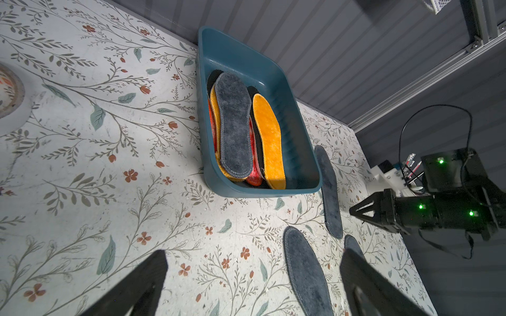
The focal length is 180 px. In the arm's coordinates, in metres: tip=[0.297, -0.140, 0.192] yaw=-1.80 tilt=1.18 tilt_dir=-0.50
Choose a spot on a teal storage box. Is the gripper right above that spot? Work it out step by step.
Teal storage box: at (301, 142)
Where the gripper would land: (174, 278)
Error right in the picture: about 0.203 m
Error up in the picture: about 0.250 m
Picture right, in the arm's axes = (cos(yaw), sin(yaw)) = (cos(-1.80), sin(-1.80)) = (-0.227, -0.974)
Picture up, in the arm's axes = (-sin(yaw), cos(yaw)) = (0.974, -0.227)
Move = error right * picture right + error up * picture up = 0.203 * (-0.227, -0.974) + 0.250 * (0.974, -0.227) = (0.197, -0.254) m
New position = tip + move = (0.297, -0.140) + (0.197, -0.254) = (0.494, -0.394) m
Distance to move = sqrt(0.197^2 + (-0.254)^2) = 0.321 m
Lined up (within 0.02 m)? 0.321 >= 0.02, so no
